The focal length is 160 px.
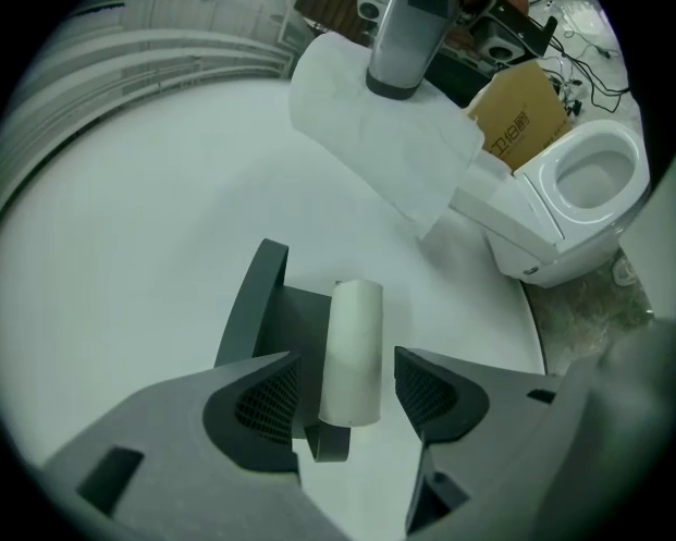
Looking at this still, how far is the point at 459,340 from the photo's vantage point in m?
0.268

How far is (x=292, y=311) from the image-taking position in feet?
0.636

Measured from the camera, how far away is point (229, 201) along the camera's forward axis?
0.232 m

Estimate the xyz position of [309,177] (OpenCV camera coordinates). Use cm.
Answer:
(-6.3, -20.3, 33.1)

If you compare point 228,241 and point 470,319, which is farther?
point 470,319

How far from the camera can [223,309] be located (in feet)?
0.543

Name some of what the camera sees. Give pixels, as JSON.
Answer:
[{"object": "old roll", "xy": [352, 351]}]

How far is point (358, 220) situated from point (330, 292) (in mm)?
167

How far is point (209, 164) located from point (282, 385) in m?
0.409

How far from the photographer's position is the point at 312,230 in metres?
0.264

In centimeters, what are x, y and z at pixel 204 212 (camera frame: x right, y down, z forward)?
(-20.7, -8.9, 20.7)

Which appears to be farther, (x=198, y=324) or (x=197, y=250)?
(x=197, y=250)

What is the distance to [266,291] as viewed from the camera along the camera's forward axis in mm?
112

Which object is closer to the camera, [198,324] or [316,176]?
[198,324]

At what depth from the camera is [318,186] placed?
1.068 ft

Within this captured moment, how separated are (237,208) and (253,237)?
0.067 meters

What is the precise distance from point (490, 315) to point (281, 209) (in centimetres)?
54.3

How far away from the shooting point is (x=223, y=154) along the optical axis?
0.931ft
